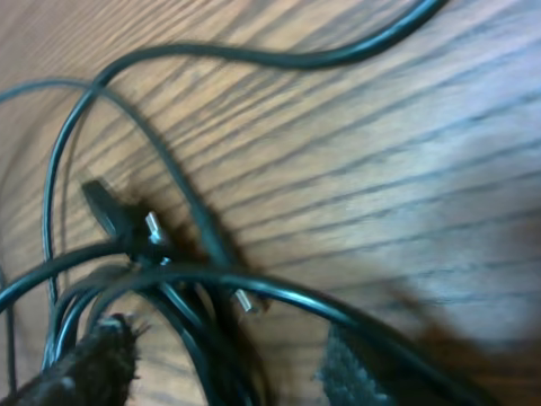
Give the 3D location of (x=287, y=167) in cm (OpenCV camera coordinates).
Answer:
(0.5, -1.1, 11.2)

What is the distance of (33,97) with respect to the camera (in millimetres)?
210

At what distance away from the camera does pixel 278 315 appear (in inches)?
4.39

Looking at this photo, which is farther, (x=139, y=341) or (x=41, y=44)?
(x=41, y=44)

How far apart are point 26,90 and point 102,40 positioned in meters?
0.085

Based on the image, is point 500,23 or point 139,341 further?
point 139,341

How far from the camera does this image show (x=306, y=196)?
109 mm

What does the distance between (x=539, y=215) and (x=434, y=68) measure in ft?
0.132

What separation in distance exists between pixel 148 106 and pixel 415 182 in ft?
0.360

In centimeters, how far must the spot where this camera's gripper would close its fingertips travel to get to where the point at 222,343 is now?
2.1

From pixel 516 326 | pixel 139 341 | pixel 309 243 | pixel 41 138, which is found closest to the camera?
pixel 516 326

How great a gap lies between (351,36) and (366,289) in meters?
0.069

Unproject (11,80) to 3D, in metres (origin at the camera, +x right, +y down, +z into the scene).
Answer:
(-0.175, -0.083, 0.229)

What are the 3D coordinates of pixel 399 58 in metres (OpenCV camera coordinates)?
(0.033, -0.037, 0.097)

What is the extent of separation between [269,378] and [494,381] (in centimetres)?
5.8

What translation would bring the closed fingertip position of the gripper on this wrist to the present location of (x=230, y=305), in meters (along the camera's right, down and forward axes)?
(-0.004, -0.001, 0.025)

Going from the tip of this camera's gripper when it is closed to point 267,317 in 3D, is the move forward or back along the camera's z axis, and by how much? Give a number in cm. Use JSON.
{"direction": "forward", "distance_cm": 1.9}

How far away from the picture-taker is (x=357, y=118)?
0.101 metres

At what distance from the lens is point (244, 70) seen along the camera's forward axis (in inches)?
4.84

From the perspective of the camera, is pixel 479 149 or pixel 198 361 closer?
pixel 479 149

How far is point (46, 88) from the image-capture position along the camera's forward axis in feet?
0.658

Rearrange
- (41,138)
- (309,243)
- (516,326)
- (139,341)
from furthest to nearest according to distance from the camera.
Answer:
(41,138) > (139,341) > (309,243) > (516,326)

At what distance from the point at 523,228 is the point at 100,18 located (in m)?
0.191

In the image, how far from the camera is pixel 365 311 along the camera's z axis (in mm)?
98

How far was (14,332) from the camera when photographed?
210 mm

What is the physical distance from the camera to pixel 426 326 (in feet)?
0.296

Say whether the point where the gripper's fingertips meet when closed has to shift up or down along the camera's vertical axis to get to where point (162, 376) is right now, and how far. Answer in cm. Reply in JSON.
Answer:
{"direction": "down", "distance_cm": 3.2}
